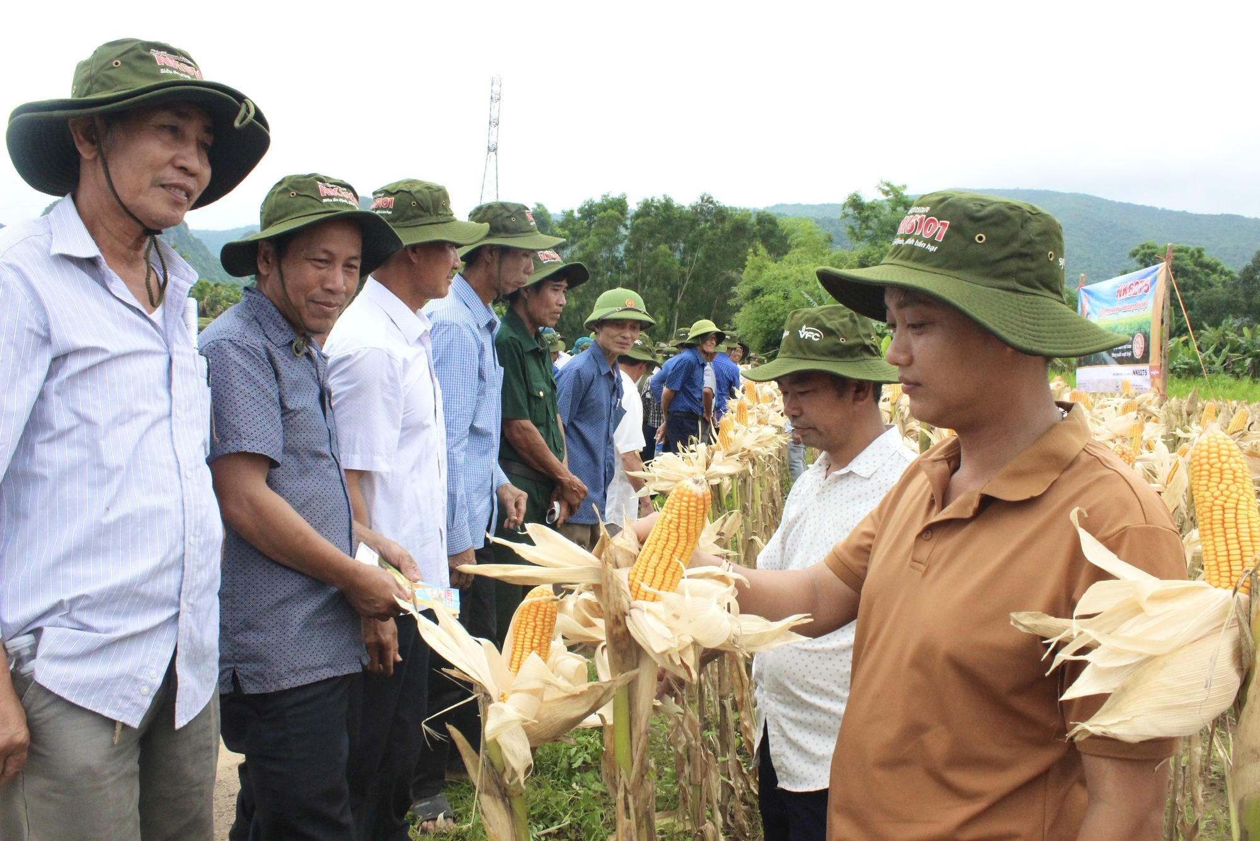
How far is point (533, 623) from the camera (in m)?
1.569
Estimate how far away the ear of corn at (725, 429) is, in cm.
544.9
